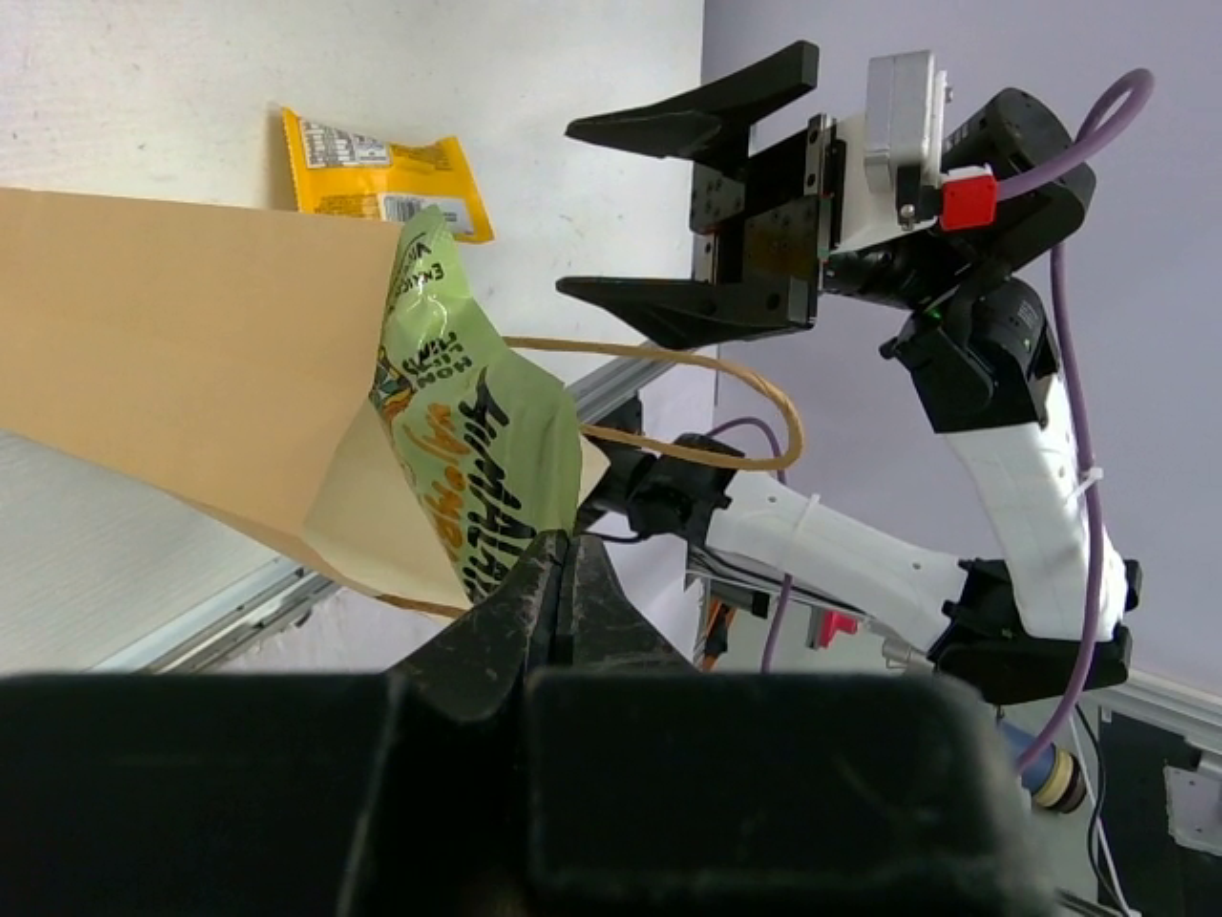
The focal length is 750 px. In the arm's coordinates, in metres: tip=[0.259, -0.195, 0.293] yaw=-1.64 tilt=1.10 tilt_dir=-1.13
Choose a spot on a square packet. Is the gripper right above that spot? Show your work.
Square packet: at (468, 449)
Spot straight below the gripper: (166, 421)
Error right in the image ≈ 0.012 m
Error up in the image ≈ 0.009 m (measured in the arm's xy plane; from this camera angle, the point appears below the landing spot)
Image right, in the arm's axes = (cos(yaw), sin(yaw)) = (cos(-1.64), sin(-1.64)) = (-0.069, -0.998)
Image up, in the arm's axes = (-sin(yaw), cos(yaw)) = (0.998, -0.069)
Move = error right × image right + error up × image up = 0.012 × (-0.069, -0.998) + 0.009 × (0.998, -0.069) = (0.008, -0.013) m
Goal = tip + move = (0.259, -0.195) + (0.008, -0.013) = (0.267, -0.208) m
Distance to move = √(0.008² + (-0.013)²) = 0.015 m
Lined up (within 0.02 m)? 0.015 < 0.02, so yes
